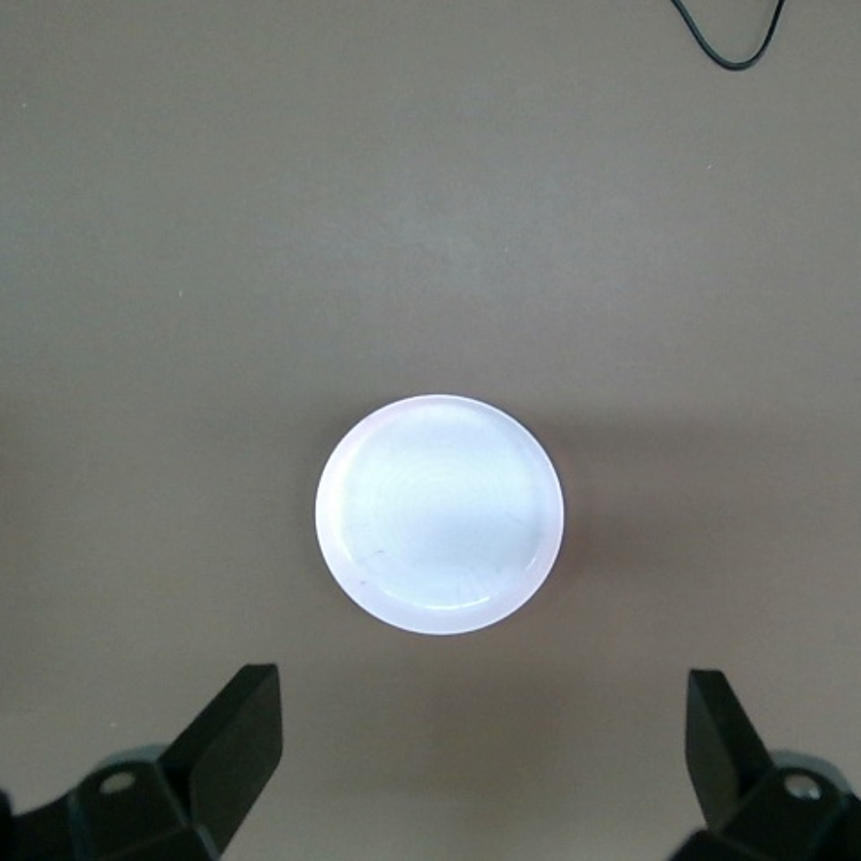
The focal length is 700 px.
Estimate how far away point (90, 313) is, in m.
0.501
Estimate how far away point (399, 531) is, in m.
0.533
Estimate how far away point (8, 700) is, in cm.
54.5
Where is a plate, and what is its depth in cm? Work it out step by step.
Position in the image: (442, 494)
Endpoints: (353, 428), (526, 600)
Size in pixels = sqrt((526 - 353)^2 + (600 - 428)^2) = 244 px
Physical size: about 18.5 cm
Depth = focal length * physical size / size in pixels = 700 * 18.5 / 244 = 53.1 cm
